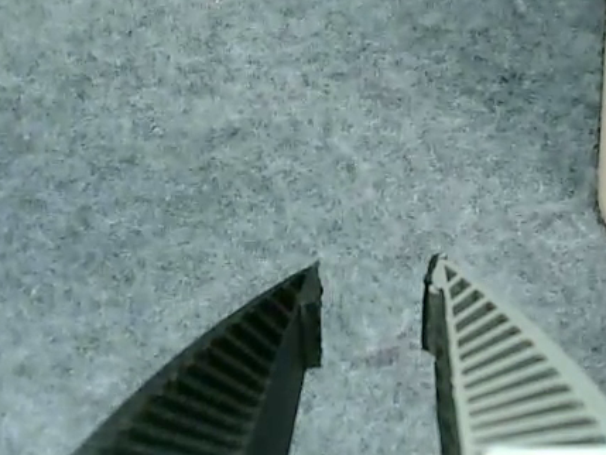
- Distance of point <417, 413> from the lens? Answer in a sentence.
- Looking through the camera, point <417, 413> is about 18.2 cm away.
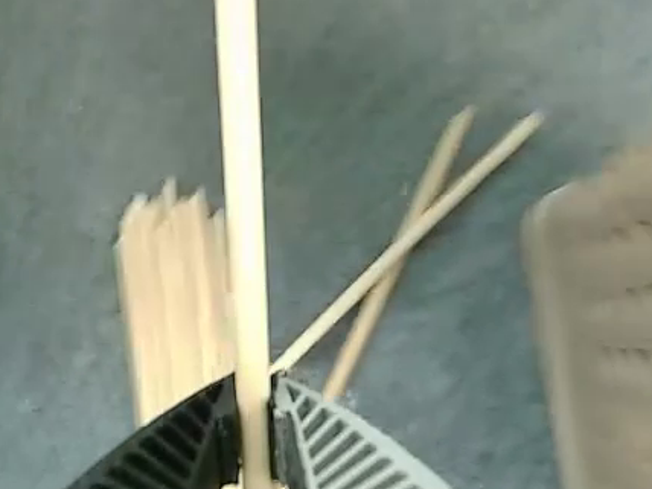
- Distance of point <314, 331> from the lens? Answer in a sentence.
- Looking through the camera, point <314, 331> is about 26.9 cm away.
